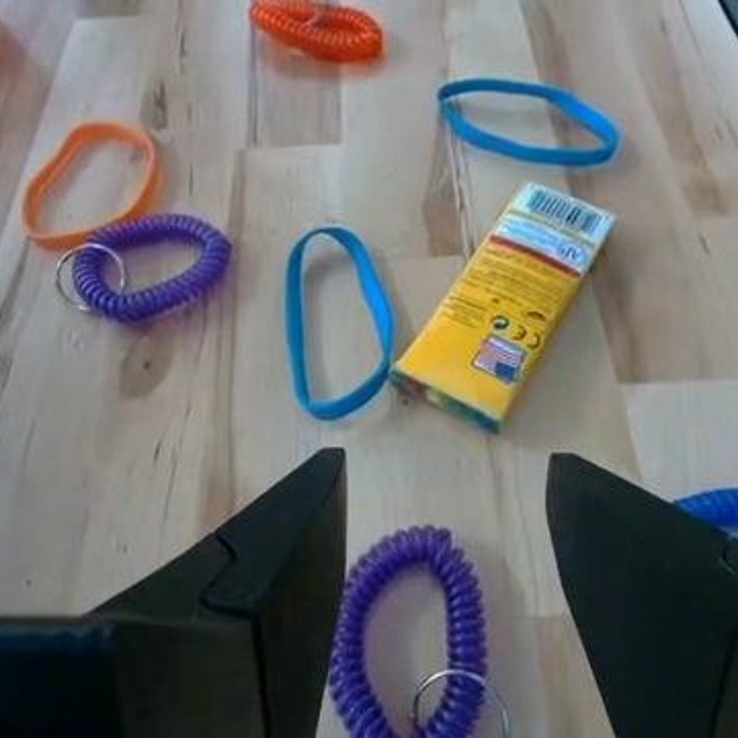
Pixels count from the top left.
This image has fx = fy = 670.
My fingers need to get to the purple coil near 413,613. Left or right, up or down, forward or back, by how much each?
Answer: left: 0.3 cm; down: 6.7 cm; forward: 5.0 cm
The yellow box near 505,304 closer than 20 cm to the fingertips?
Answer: yes
